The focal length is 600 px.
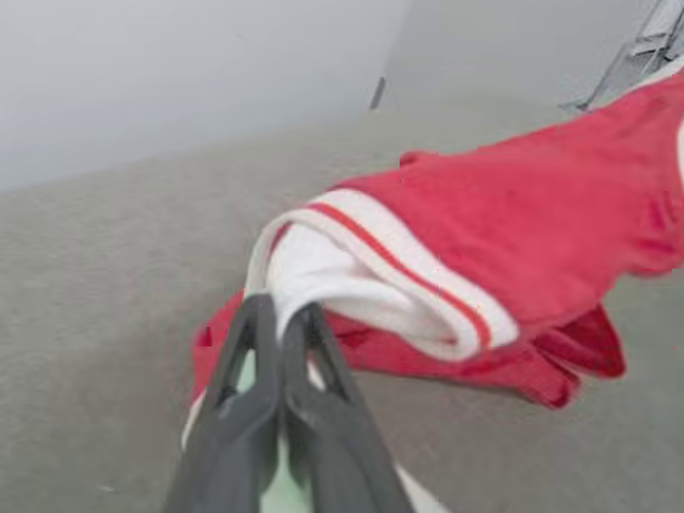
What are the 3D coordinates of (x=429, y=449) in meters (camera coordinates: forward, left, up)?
(0.276, -0.038, -0.086)

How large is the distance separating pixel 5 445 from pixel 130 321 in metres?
0.08

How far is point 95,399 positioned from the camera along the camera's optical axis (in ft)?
0.81

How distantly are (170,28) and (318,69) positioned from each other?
19.4 cm

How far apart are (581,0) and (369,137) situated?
2.166 ft

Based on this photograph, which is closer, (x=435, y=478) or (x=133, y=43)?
(x=435, y=478)

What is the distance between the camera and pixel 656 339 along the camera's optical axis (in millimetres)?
372

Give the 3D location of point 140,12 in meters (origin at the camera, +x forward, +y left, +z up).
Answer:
(0.433, 0.154, 0.186)

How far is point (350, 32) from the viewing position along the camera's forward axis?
0.61 m

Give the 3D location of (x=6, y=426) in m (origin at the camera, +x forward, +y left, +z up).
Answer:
(0.227, 0.132, -0.068)

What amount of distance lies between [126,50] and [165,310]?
0.854ft

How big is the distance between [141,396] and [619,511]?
21.9cm

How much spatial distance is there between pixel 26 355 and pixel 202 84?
33.7 centimetres

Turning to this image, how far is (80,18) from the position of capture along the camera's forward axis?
40.2cm

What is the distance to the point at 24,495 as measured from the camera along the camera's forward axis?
8.32 inches

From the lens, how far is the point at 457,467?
0.903 feet

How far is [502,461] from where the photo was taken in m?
0.28

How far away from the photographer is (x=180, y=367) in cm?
26.8

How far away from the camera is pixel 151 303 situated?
28.8 centimetres
